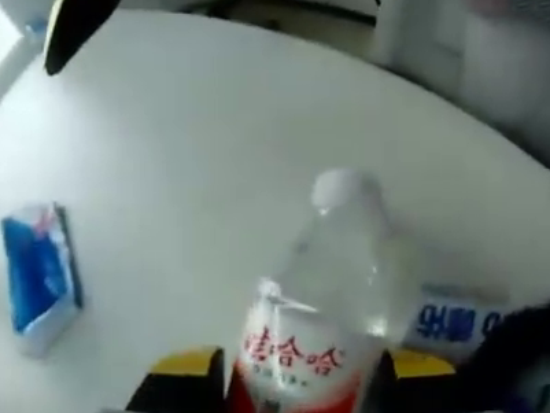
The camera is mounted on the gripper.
1. Say the depth of the flat blue-and-white packet at (453, 316). Use cm. Return JSON.
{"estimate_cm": 10.6}
2. For this image, determine the depth of the point at (306, 62). Use cm. Return JSON.
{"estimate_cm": 22.9}
3. How far from the point at (375, 364) is the flat blue-and-white packet at (453, 316) in cm? Return JSON.
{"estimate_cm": 5.2}
4. Along the viewing direction, how far away is the white table at (218, 140) in cm? Return JSON.
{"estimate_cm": 21.2}
